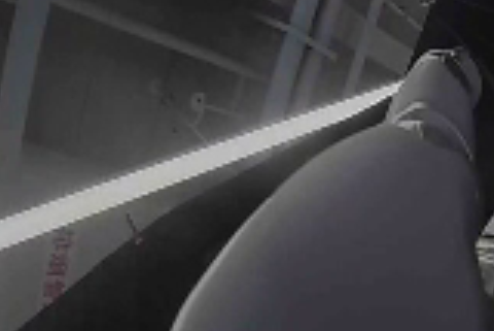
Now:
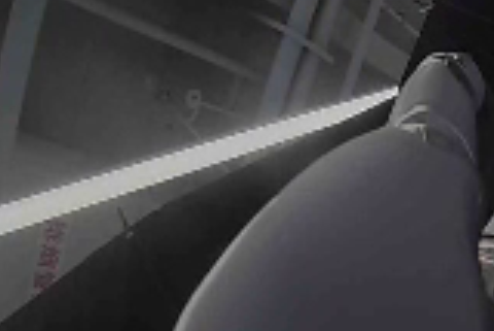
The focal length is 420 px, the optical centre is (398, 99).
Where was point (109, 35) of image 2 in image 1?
[112, 42]
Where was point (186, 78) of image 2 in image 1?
[190, 82]
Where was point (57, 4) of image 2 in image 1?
[58, 13]
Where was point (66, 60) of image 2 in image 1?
[69, 69]
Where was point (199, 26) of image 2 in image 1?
[201, 29]
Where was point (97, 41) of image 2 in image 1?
[99, 49]
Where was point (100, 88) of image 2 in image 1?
[104, 95]
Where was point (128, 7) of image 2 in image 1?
[129, 13]
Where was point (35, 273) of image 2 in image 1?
[45, 283]
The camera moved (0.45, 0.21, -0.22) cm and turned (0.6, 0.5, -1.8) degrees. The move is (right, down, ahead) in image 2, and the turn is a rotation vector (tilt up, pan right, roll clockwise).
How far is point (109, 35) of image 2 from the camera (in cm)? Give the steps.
Same point in image 1: (112, 42)
Lens distortion: too large to triangulate
Depth ≈ 198.1 cm
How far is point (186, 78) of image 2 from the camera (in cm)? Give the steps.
Same point in image 1: (190, 82)
Lens distortion: too large to triangulate
Depth ≈ 238.1 cm
